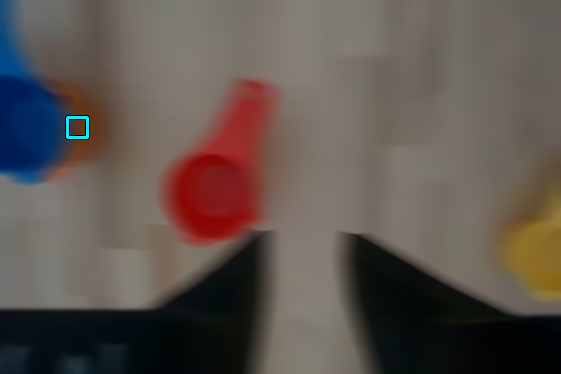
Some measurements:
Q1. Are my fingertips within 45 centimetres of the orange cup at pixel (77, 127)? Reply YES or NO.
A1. YES

